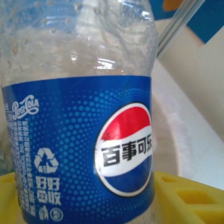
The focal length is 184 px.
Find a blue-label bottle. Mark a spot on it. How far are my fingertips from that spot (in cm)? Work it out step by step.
Where the fingertips would meet: pixel (89, 179), depth ≈ 9.4 cm
Blue-label bottle: pixel (77, 140), depth ≈ 5.4 cm
Ahead = object depth − fingertip depth = 5.4 − 9.4 = -4.0 cm
Right of the fingertips ≈ -0.4 cm
Down from the fingertips ≈ -2.6 cm
Distance = √(ahead² + right² + down²) = √((-4.0)² + (-0.4)² + (-2.6)²) = 4.8 cm
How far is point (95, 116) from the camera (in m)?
0.055
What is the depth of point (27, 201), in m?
0.060
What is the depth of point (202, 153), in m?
0.548
